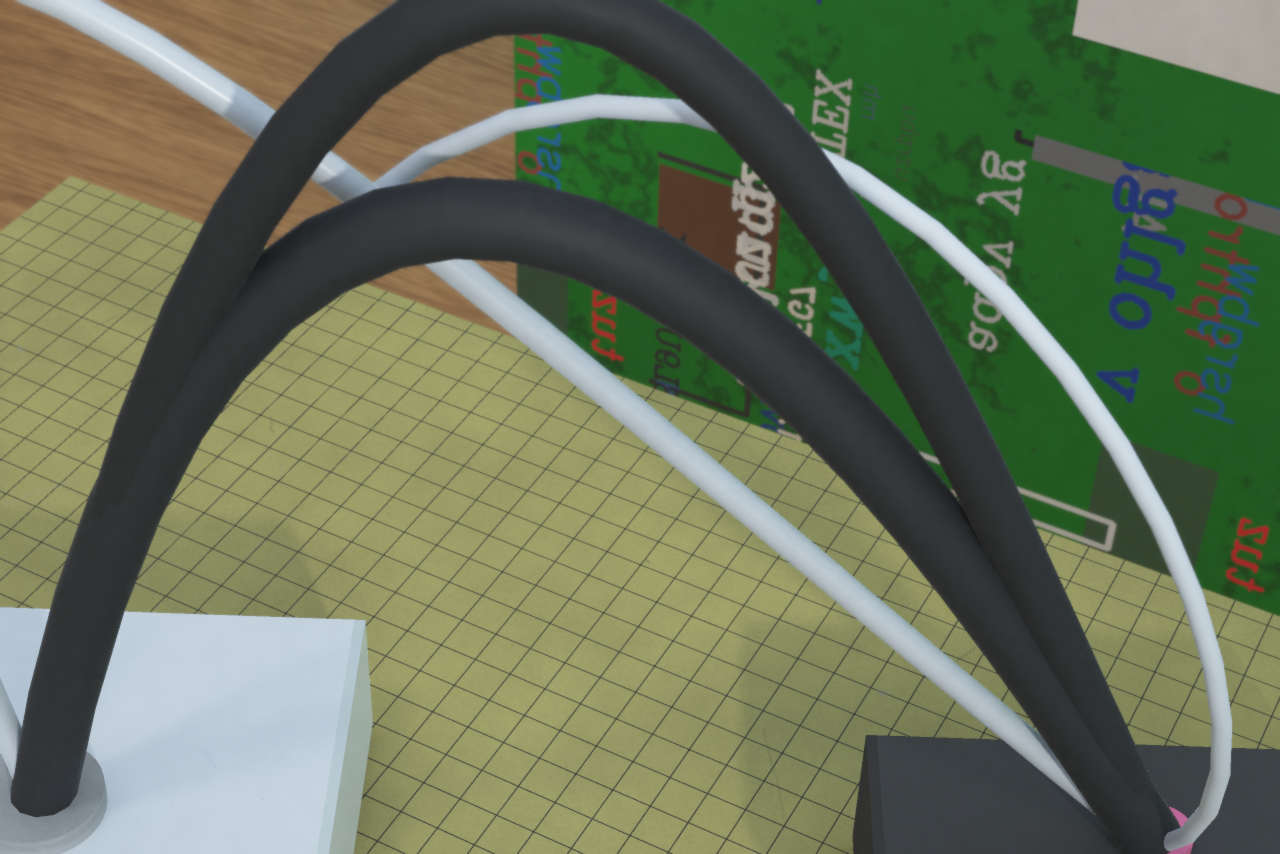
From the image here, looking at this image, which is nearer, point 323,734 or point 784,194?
point 784,194

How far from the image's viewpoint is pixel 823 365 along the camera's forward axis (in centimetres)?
36.6

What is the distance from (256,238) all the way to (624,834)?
0.656 feet

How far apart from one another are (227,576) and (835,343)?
0.430 metres

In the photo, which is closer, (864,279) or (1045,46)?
(864,279)

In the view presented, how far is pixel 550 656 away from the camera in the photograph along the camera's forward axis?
0.537 meters

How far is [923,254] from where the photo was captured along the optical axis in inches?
35.11

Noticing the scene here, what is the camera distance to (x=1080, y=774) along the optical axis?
1.410 feet

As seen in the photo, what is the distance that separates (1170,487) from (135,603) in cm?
47.9

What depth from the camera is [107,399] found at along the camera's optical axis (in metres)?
0.601

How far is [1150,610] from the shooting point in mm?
554

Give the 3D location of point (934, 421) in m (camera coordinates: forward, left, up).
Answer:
(0.368, -0.046, 0.001)

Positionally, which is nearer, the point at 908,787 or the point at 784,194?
the point at 784,194

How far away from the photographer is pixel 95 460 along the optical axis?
0.584 metres

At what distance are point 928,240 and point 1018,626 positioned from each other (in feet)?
0.288

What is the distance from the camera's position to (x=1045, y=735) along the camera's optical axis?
1.392 ft

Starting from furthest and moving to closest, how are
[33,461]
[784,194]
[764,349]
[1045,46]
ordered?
[1045,46] > [33,461] > [764,349] > [784,194]

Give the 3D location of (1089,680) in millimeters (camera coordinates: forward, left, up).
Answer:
(413, -80, -45)

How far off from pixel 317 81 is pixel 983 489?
0.128 meters

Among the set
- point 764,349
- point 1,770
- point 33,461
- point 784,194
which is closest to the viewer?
point 784,194

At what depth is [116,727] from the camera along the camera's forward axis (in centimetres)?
47.0

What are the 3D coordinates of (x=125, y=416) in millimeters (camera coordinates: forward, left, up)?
(373, 82, 2)

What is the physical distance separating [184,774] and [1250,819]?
0.210 metres
